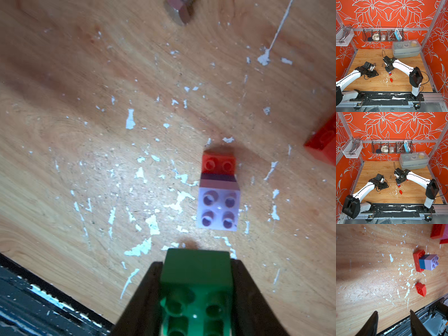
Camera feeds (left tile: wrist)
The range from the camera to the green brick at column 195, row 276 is 2.8 in.
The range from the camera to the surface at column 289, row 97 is 6.3 in.
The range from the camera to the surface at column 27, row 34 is 8.1 in.
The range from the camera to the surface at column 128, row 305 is 2.6 in.
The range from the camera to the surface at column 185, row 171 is 7.9 in.
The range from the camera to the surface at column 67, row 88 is 8.2 in.
